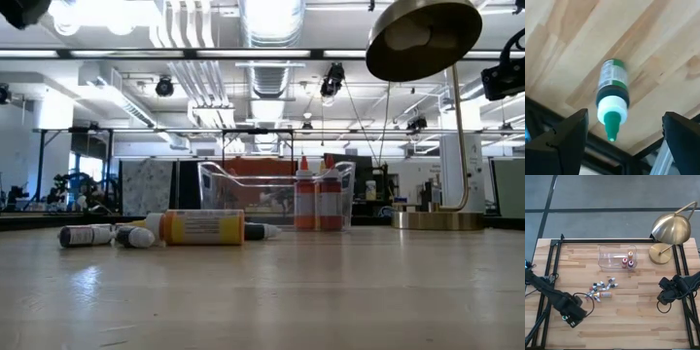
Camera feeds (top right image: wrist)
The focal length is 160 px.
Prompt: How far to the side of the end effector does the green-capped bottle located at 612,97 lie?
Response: left: 1.1 cm

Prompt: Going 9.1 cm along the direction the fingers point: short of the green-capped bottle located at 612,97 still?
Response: no

